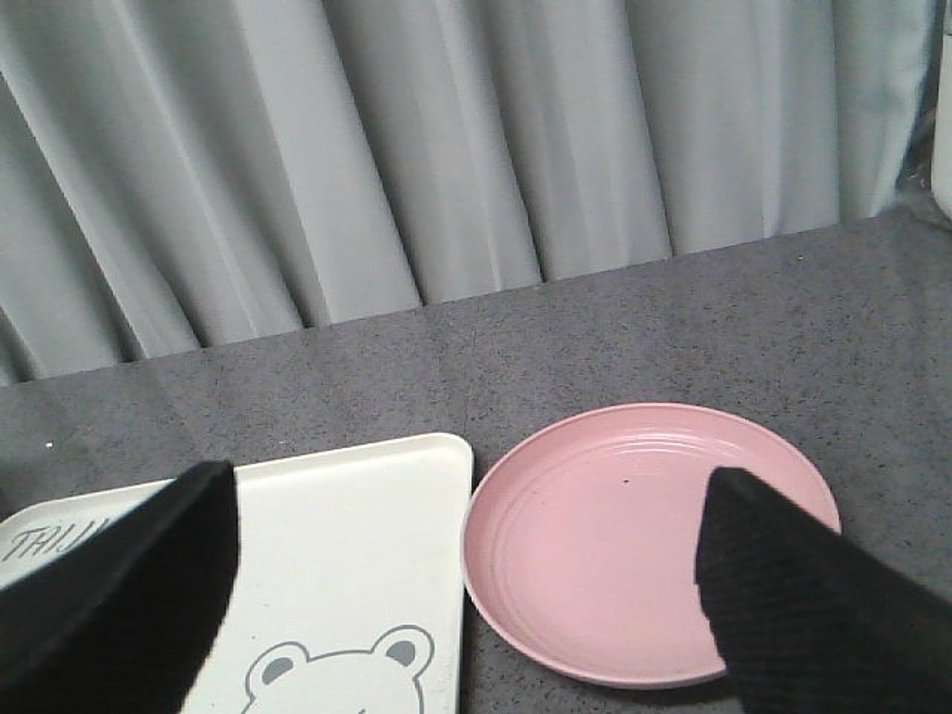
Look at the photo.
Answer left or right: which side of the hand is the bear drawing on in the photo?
left
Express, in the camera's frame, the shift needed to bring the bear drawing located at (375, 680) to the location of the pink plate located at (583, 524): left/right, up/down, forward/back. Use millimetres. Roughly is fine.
right: 116 / up: 66 / forward: 57
